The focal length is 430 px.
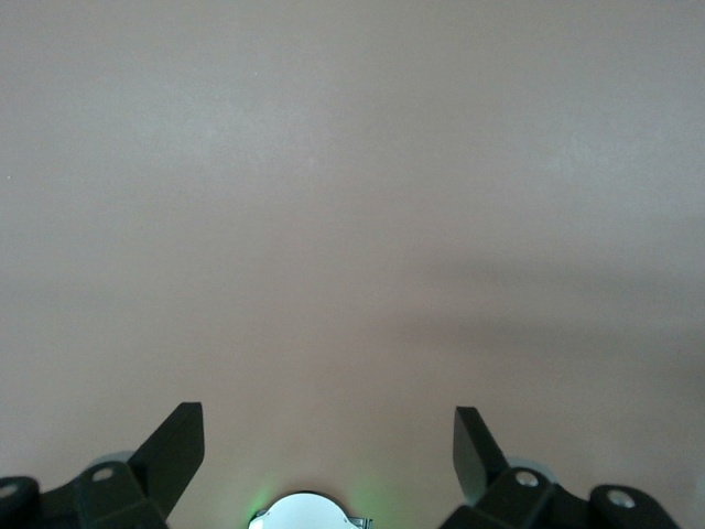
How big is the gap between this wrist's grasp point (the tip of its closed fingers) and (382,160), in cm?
48.5

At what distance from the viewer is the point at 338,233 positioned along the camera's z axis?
0.62 m

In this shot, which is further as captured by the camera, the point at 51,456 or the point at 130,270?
the point at 51,456

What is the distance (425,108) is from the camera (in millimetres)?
583

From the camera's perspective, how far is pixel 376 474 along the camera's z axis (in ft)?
2.27

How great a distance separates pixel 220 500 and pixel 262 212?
485 mm

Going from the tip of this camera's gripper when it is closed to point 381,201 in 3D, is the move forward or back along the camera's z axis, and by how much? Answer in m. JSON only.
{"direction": "forward", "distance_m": 0.443}

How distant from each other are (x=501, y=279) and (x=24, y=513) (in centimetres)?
60.6

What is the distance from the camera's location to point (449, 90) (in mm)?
578

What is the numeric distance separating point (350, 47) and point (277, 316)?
0.39 metres

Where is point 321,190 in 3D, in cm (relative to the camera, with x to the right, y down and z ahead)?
(-4.9, -11.2, 60.5)

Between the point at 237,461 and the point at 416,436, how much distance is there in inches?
11.55

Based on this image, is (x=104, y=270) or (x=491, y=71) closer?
(x=491, y=71)

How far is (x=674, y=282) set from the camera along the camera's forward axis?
2.047ft

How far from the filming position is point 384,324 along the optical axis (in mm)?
642

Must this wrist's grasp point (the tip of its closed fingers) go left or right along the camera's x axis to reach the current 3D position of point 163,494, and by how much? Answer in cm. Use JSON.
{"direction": "left", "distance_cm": 4.5}

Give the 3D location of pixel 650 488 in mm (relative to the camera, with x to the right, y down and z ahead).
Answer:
(479, 357, 689)

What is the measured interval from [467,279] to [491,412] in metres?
0.22

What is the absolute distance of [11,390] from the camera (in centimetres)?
67.1

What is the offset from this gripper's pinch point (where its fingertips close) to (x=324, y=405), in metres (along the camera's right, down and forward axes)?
(-0.039, 0.150, 0.504)

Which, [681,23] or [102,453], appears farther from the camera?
[102,453]

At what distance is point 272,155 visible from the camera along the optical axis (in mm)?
597

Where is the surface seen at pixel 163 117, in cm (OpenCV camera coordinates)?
(-26.7, -21.1, 58.9)

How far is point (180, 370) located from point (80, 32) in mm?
495

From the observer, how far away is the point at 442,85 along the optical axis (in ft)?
1.89
